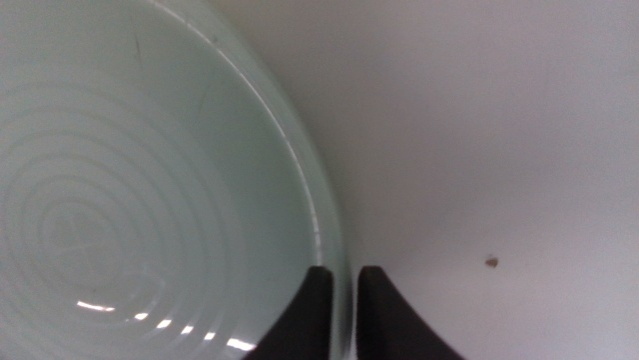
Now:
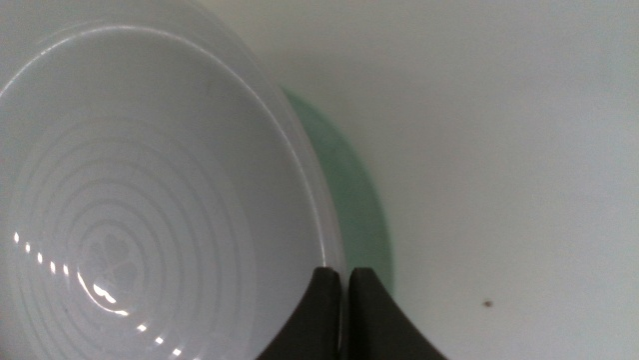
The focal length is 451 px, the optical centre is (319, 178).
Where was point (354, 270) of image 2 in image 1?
on the gripper
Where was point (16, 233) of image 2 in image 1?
out of view
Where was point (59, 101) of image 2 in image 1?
out of view
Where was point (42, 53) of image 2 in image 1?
out of view
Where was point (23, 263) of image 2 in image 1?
out of view
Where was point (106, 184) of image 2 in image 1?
out of view
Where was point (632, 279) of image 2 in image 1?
out of view
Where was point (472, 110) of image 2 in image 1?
out of view
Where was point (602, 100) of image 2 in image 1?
out of view
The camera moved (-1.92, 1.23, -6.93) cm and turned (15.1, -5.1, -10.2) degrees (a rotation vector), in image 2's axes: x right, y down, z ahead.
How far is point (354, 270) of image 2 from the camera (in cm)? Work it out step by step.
In image 1: it moves with the camera, so can't triangulate
Depth ≈ 11.6 cm
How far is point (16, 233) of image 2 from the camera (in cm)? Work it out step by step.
In image 1: out of view, so can't triangulate
Depth ≈ 17.1 cm
